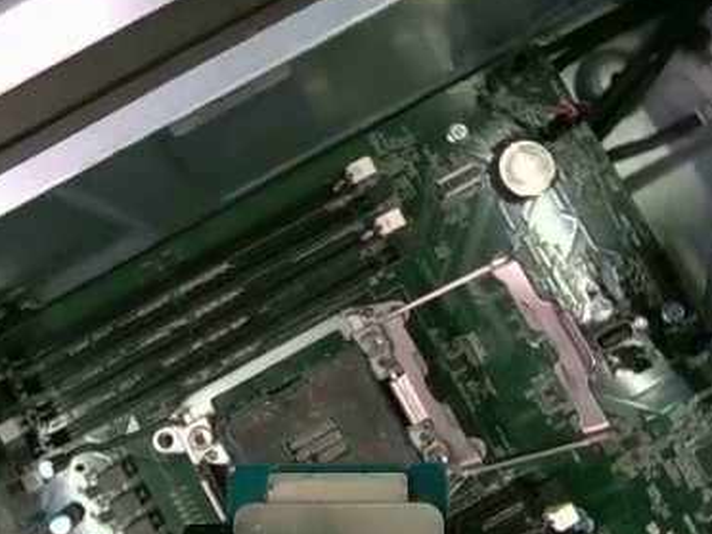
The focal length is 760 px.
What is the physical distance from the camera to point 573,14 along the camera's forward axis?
0.285m

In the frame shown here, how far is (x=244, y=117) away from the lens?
7.37 inches

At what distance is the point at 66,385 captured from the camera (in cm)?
26.4

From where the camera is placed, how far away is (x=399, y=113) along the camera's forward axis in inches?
11.04

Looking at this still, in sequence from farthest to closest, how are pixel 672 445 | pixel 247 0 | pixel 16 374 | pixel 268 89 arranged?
pixel 672 445
pixel 16 374
pixel 268 89
pixel 247 0

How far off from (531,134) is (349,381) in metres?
0.111

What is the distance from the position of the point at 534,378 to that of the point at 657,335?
0.154 feet

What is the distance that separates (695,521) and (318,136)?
0.190 metres

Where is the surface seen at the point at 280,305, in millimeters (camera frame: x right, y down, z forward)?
(-27, 14, 272)

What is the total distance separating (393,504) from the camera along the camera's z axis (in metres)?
0.155

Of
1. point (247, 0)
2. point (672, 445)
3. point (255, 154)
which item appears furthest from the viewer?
point (672, 445)

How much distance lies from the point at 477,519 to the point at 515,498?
0.015 meters

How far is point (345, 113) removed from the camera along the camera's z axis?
0.244 metres

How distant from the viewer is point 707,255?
30.0 cm

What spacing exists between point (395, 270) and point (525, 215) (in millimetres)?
52

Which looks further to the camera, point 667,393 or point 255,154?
point 667,393

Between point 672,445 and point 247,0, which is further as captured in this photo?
point 672,445

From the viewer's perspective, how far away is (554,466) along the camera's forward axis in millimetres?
277

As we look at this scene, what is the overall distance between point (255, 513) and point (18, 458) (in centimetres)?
13.6

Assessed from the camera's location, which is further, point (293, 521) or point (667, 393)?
point (667, 393)

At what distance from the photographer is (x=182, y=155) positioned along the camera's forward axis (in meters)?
0.188

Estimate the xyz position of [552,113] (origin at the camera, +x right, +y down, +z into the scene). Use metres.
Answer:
(0.072, -0.056, 0.285)

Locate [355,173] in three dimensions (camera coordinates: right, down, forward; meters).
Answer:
(-0.001, -0.032, 0.260)
